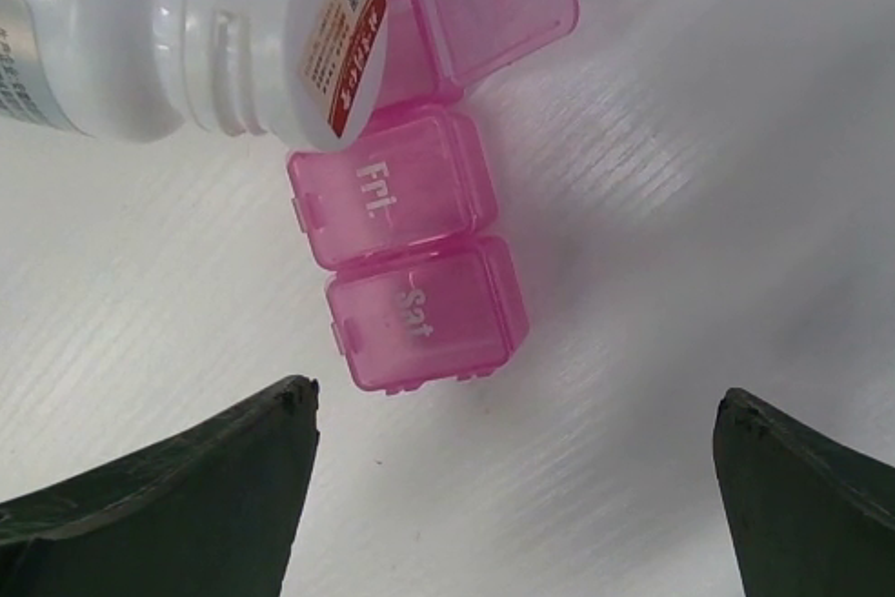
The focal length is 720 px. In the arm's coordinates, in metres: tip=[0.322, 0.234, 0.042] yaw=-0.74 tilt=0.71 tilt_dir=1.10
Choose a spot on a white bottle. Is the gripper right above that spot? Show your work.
White bottle: at (131, 10)
Where the gripper would land: (535, 369)
Gap right in the picture ≈ -0.042 m
Gap up in the picture ≈ 0.068 m
Picture right, in the arm's axes = (cos(yaw), sin(yaw)) = (cos(-0.74), sin(-0.74)) = (0.738, -0.674)
Picture up, in the arm's axes = (-sin(yaw), cos(yaw)) = (0.674, 0.738)
Move = gap right × picture right + gap up × picture up = -0.042 × (0.738, -0.674) + 0.068 × (0.674, 0.738) = (0.015, 0.078) m
Goal = tip + move = (0.322, 0.234) + (0.015, 0.078) = (0.337, 0.312) m
Length of the move = √(0.015² + 0.078²) = 0.079 m
Lined up (within 0.02 m)? 0.079 ≥ 0.02, so no
